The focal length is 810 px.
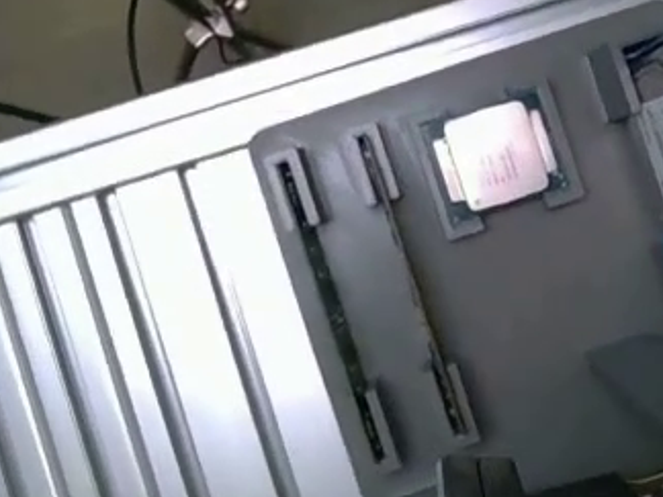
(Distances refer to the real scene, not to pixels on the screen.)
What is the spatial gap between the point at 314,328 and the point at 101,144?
0.13 m

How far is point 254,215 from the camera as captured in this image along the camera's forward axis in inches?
15.05

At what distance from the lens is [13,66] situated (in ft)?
4.13

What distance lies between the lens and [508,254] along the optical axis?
0.36 metres

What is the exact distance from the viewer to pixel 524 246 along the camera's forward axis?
0.36 metres

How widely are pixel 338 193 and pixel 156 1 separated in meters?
0.97

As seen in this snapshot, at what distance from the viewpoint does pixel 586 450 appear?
36.6 centimetres

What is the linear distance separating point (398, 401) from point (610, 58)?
178 millimetres

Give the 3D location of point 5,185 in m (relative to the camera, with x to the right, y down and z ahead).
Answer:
(-0.153, -0.031, 0.393)

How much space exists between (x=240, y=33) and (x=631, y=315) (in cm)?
61.0

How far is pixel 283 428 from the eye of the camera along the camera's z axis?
15.17 inches

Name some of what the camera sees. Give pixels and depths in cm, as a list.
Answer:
- CPU chip (494,158): 34.9 cm
- ram (412,279): 36.1 cm

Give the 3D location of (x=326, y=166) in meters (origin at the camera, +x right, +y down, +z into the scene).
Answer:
(-0.002, -0.038, 0.368)

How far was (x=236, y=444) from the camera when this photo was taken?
38.9cm

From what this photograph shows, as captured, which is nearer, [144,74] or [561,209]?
[561,209]

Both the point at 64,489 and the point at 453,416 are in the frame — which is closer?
the point at 453,416

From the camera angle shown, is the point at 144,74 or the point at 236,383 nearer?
the point at 236,383

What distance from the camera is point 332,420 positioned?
384mm
